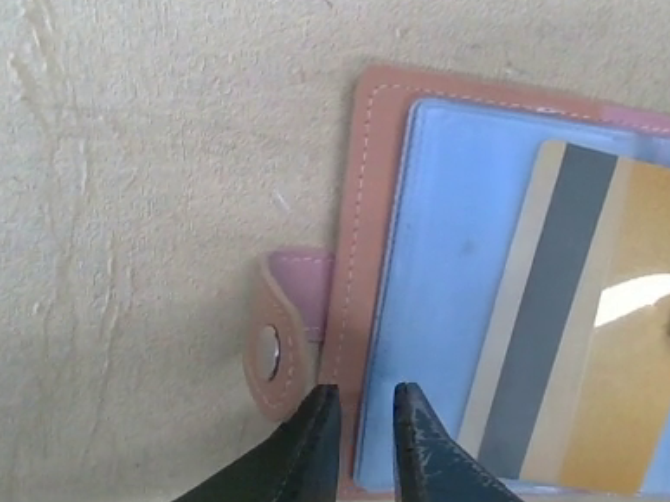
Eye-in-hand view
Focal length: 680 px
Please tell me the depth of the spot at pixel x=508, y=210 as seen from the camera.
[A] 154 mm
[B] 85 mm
A
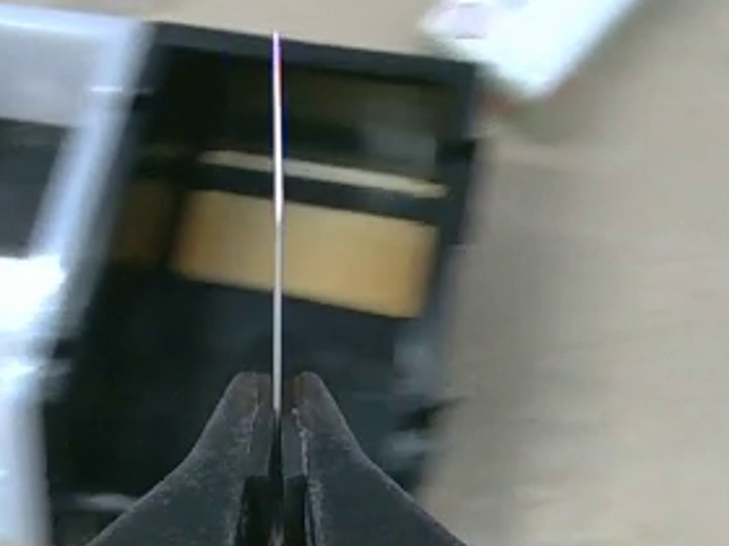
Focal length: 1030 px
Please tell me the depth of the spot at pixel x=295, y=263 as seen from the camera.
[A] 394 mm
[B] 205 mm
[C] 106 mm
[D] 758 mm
A
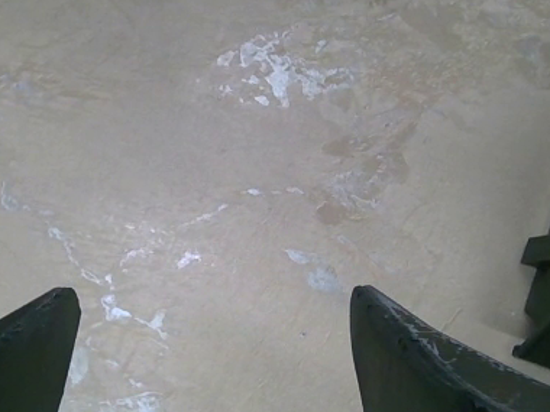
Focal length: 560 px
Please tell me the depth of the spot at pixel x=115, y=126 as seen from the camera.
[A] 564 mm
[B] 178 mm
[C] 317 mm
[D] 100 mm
C
